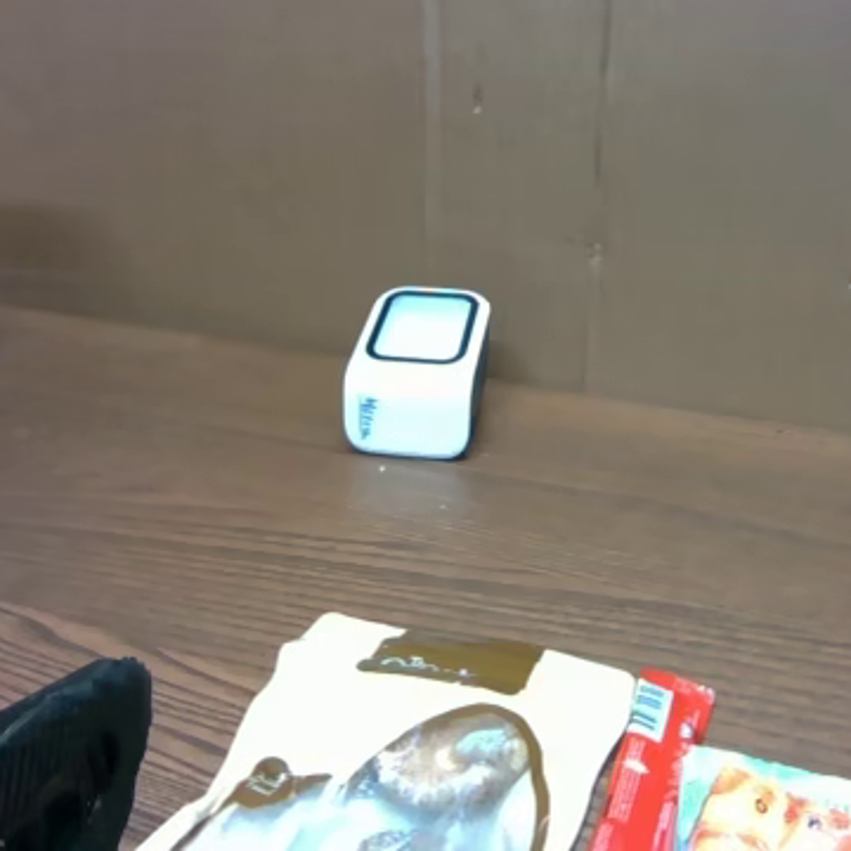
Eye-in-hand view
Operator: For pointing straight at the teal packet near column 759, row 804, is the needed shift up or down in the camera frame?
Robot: To point straight at the teal packet near column 759, row 804, the robot's hand shifts in its camera picture down.
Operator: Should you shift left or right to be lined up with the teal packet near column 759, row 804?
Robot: To reach the teal packet near column 759, row 804, the hand has to go right.
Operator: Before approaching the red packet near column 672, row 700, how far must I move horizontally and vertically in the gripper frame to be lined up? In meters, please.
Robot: To center the red packet near column 672, row 700 on the tool axis, the gripper moves 0.06 meters to the right and 0.17 meters down.
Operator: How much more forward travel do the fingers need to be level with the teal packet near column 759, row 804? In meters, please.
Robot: Depth-wise, along the approach, the teal packet near column 759, row 804 lies in front of the fingers by 0.09 meters.
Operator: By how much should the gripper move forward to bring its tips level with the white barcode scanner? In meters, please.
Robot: The white barcode scanner lies ahead of the gripper tips, along the gripper axis, by 0.41 meters.
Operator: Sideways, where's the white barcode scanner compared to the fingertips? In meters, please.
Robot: Taken left-right from the claw, the white barcode scanner is located 0.07 meters to the left.
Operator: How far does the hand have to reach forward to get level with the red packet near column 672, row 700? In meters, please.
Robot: The approach depth from the fingertips to the red packet near column 672, row 700 is about 0.18 meters.
